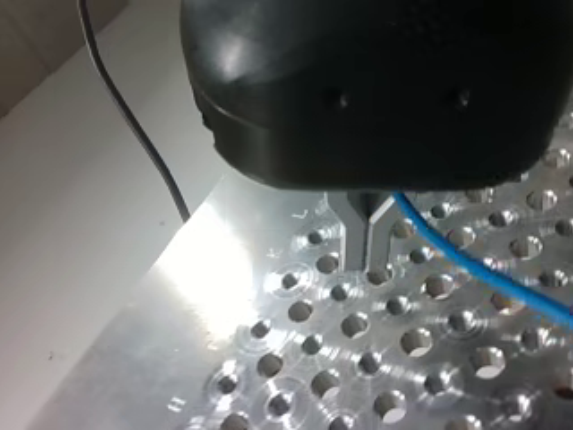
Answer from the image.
[INFO] point x=17, y=357 distance from viewpoint: 1.207 metres.
[INFO] point x=156, y=359 depth from viewpoint: 0.183 metres.
[INFO] depth reading for point x=507, y=341: 0.143 metres.
[INFO] point x=299, y=196 depth from viewpoint: 0.216 metres.
[INFO] nearer of point x=0, y=52 and point x=572, y=128: Point x=572, y=128.
[INFO] Distance (point x=0, y=52, point x=572, y=128): 2.467 metres.
[INFO] Distance (point x=299, y=196, point x=507, y=341): 0.101 metres.
[INFO] point x=328, y=226 camera depth: 0.198 metres.
